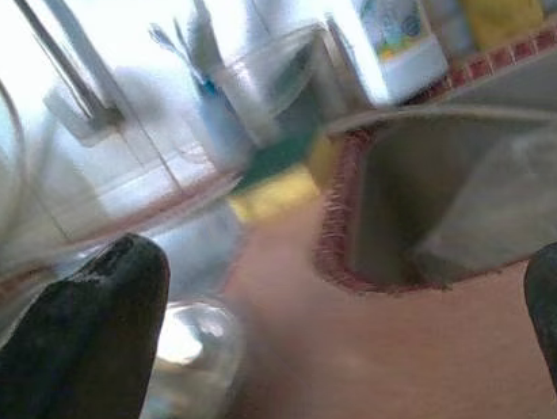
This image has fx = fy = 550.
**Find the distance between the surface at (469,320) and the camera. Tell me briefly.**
Around 187 mm.

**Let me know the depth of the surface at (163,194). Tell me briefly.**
Roughly 685 mm.

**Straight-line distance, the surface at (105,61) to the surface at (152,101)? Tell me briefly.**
It's about 65 mm.

